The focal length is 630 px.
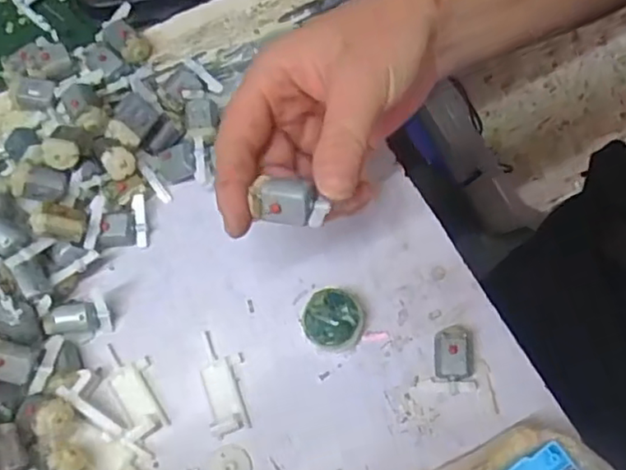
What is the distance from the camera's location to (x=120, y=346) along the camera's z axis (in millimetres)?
366

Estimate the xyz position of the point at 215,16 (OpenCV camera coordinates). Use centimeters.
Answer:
(-6.5, -14.6, 43.3)

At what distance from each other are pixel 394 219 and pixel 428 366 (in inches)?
3.59

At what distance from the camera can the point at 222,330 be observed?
36.7 cm

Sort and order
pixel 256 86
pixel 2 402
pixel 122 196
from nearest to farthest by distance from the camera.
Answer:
pixel 256 86
pixel 2 402
pixel 122 196

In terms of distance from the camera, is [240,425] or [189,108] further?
[189,108]

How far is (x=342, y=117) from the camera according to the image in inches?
10.86

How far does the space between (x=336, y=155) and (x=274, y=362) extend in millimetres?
141

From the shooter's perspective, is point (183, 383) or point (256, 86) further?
point (183, 383)

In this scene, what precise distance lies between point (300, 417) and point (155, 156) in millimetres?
183

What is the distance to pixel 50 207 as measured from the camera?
1.186 ft

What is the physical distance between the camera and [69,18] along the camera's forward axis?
45.5 cm

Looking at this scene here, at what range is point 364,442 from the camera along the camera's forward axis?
13.25 inches

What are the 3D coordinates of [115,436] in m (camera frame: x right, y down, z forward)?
(-0.101, 0.104, 0.336)

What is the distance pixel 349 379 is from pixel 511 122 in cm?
71.7

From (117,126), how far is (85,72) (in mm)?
61

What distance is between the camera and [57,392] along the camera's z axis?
13.43 inches

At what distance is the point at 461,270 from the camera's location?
14.44 inches

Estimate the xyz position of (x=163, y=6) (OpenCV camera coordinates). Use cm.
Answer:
(-10.1, -15.5, 44.3)

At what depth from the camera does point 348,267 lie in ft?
1.22

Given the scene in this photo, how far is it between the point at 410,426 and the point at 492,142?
2.300ft

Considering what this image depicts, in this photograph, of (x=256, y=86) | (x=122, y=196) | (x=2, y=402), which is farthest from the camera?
(x=122, y=196)

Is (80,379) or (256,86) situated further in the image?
(80,379)
